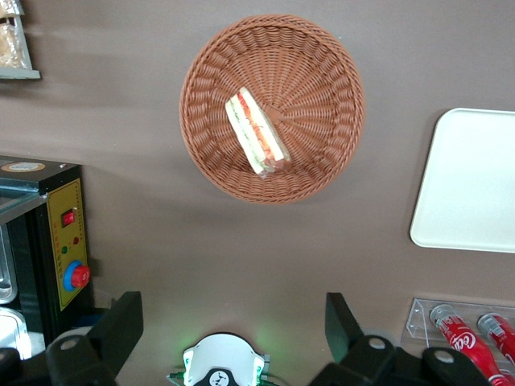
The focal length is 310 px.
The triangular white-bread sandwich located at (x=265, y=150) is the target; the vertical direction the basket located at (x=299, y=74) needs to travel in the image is down.
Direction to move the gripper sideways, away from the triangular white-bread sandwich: left.
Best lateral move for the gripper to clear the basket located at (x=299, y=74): left.
